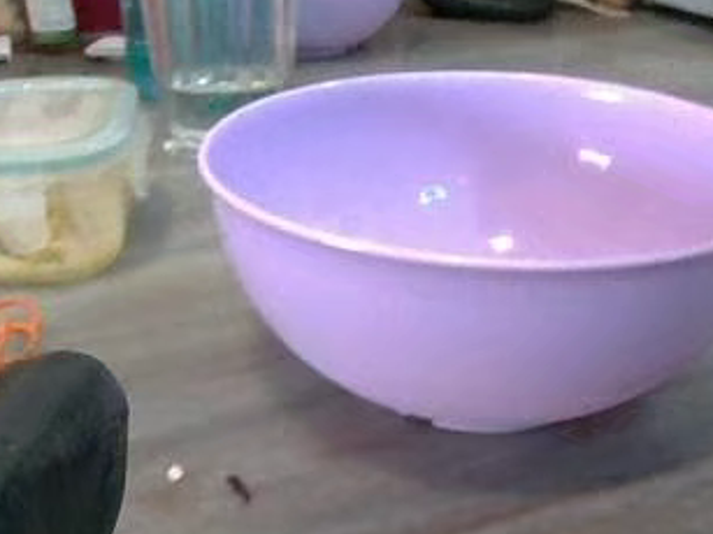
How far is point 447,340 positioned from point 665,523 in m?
0.06

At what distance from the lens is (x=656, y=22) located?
665mm

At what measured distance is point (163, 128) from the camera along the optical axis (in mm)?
431

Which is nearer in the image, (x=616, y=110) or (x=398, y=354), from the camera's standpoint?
(x=398, y=354)

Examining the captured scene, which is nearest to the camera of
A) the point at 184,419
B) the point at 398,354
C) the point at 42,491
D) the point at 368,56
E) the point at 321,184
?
the point at 42,491

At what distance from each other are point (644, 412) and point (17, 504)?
7.21 inches

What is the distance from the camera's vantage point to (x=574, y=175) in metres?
0.28

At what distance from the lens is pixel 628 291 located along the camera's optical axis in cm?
17.3

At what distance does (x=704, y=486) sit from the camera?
0.20m

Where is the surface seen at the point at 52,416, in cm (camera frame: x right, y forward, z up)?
(-2.6, 8.1, -1.3)

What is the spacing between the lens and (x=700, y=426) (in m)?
0.22

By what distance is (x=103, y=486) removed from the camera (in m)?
0.09

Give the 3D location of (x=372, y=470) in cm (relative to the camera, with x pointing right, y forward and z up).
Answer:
(0.4, 20.5, -4.5)

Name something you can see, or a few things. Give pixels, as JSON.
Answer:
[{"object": "bowl", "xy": [498, 247]}]

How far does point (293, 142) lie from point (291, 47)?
154 mm

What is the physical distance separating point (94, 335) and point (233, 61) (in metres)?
0.17

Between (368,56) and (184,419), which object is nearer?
(184,419)

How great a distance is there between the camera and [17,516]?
70 mm
